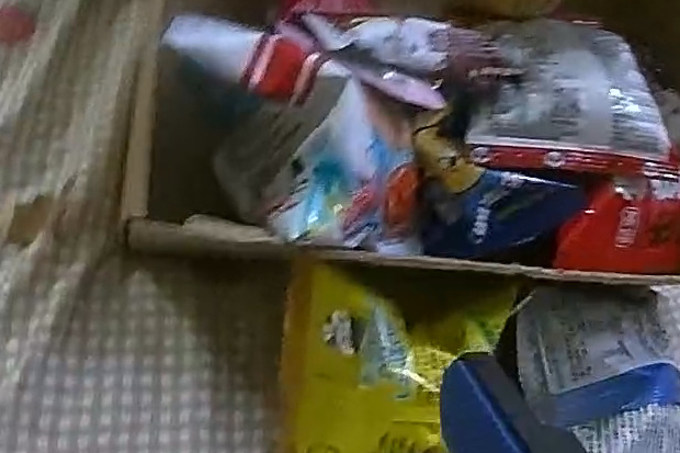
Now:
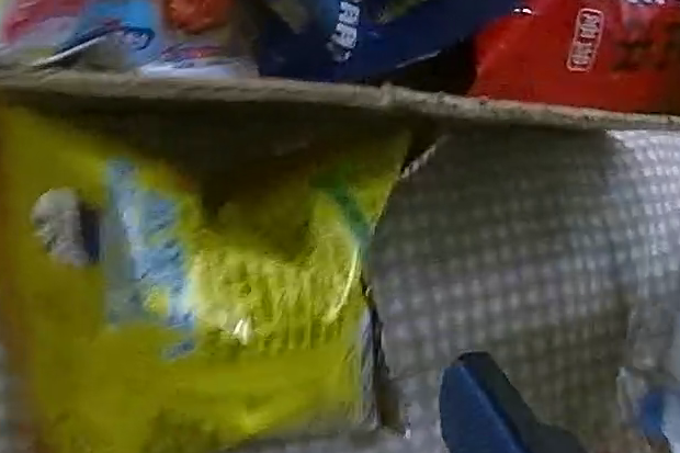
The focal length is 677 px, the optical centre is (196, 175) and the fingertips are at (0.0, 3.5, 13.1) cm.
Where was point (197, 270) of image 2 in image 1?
[411, 356]
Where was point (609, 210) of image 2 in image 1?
[654, 338]
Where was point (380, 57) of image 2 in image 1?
[499, 240]
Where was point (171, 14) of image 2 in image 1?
[386, 214]
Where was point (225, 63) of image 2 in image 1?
[405, 240]
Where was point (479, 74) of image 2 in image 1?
[559, 251]
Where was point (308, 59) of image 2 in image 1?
[456, 240]
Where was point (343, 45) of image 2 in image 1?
[478, 234]
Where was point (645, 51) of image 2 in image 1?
[669, 231]
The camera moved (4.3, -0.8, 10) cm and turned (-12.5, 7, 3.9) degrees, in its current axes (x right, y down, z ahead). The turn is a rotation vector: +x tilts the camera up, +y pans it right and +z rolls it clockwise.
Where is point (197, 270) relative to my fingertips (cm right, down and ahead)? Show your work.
In image 1: (411, 356)
Lens distortion: too large to triangulate
Depth by eye ≈ 10.6 cm
Right of the camera = (x − centre x) × depth ÷ focal length = (197 − 196) × 10.6 ÷ 677 = 0.0 cm
Down from the camera = (y − centre y) × depth ÷ focal length = (270 − 175) × 10.6 ÷ 677 = 1.5 cm
From the fingertips = (right, down, depth) − fingertips = (0.0, 1.5, 10.6) − (0.0, 3.5, 13.1) = (0.0, -2.0, -2.5) cm
Between the fingers? no
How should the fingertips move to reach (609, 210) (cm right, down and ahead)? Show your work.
In image 1: (654, 338)
Lens distortion: too large to triangulate
Depth by eye ≈ 20.4 cm
Right of the camera ≈ 14.4 cm
Down from the camera ≈ 1.2 cm
From the fingertips = (right, down, depth) − fingertips = (14.4, 1.2, 20.4) − (0.0, 3.5, 13.1) = (14.4, -2.3, 7.3) cm
Between the fingers? no
